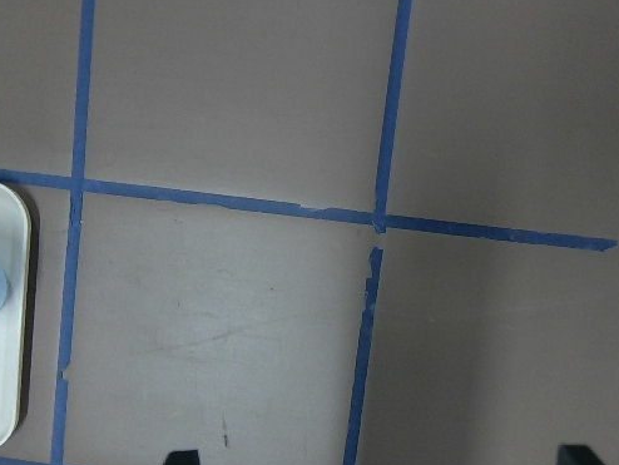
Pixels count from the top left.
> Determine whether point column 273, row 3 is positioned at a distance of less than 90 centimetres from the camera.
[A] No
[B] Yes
B
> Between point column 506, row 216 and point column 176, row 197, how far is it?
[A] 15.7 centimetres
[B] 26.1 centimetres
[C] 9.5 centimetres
B
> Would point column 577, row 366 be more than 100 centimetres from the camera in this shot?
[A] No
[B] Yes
A
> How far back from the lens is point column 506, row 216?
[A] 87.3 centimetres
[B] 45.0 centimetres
B
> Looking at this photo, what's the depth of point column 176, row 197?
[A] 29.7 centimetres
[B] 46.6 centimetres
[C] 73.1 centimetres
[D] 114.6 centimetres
B
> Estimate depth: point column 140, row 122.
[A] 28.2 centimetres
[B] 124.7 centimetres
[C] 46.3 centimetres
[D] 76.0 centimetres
C
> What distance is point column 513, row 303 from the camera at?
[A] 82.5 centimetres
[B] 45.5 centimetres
B
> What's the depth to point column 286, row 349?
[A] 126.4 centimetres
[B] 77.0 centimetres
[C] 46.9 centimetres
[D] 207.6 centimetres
C
